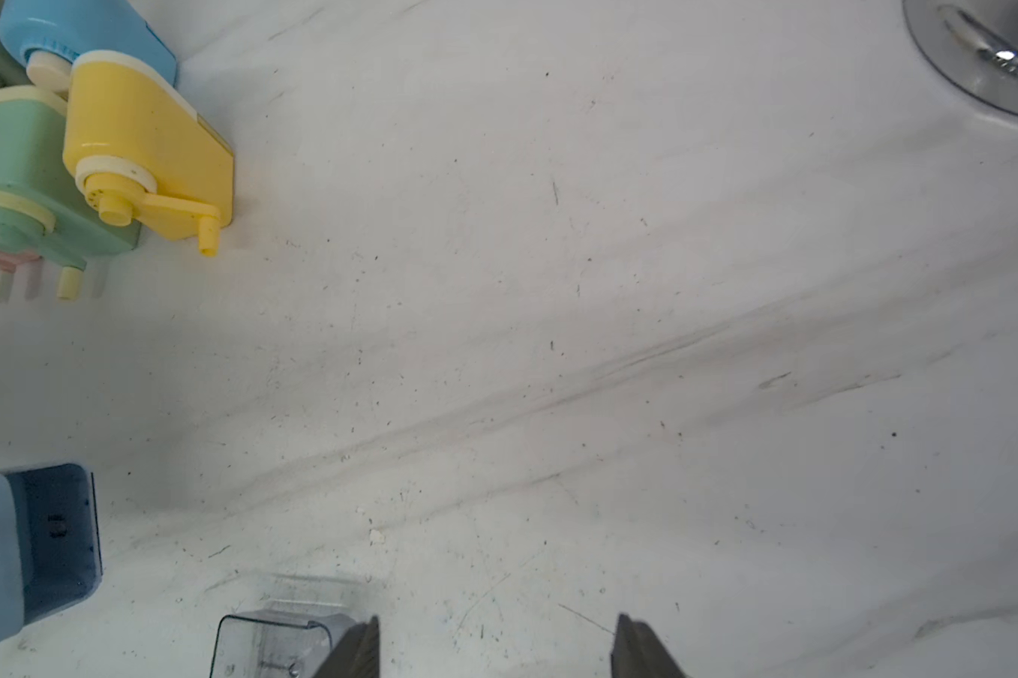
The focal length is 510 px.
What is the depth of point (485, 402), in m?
0.266
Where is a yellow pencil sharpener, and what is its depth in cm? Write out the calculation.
Pixel: (145, 158)
Edges: (125, 224), (170, 85)
Size in the image = sqrt((170 - 125)**2 + (224 - 85)**2) = 146 px
True size ~ 8.2 cm
Depth = focal length * true size / size in the image = 510 * 8.2 / 146 = 28.6 cm
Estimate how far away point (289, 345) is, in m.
0.298
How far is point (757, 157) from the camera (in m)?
0.273
